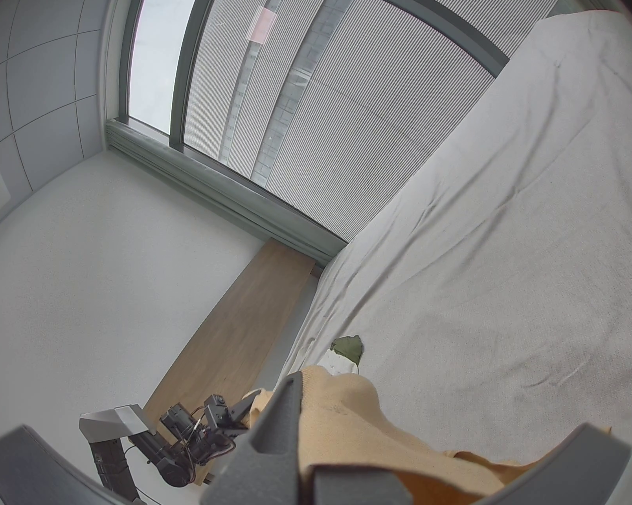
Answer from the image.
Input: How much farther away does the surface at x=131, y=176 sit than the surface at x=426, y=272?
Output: By about 895 mm.
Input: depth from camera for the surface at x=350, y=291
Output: It's about 792 mm away.
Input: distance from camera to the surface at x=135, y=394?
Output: Somewhere near 598 mm.
